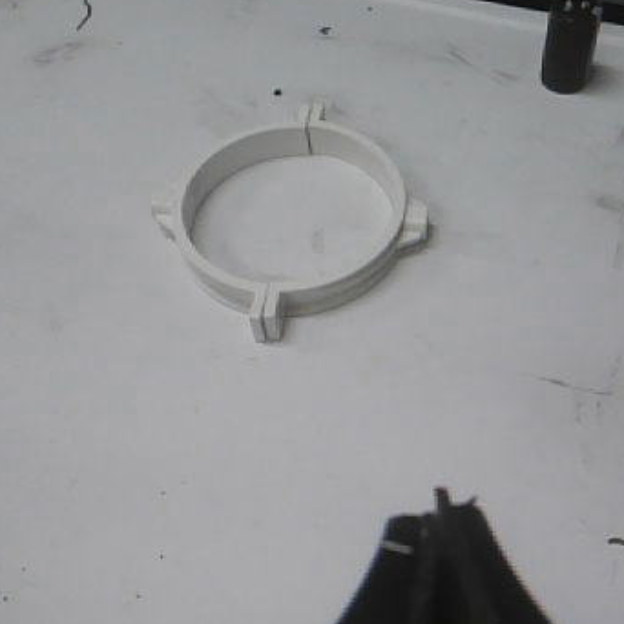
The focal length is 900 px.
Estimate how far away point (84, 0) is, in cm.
59.9
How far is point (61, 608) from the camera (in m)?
0.367
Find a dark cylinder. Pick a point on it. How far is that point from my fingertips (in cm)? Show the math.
Where the fingertips would meet: pixel (446, 581), depth ≈ 11.7 cm
Dark cylinder: pixel (572, 28), depth ≈ 51.4 cm
Forward = object depth − fingertip depth = 51.4 − 11.7 = 39.7 cm
Right of the fingertips ≈ 8.2 cm
Down from the fingertips ≈ -20.6 cm
Straight-line distance = √(forward² + right² + down²) = √(39.7² + 8.2² + (-20.6)²) = 45.5 cm
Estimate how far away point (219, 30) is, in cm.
58.3
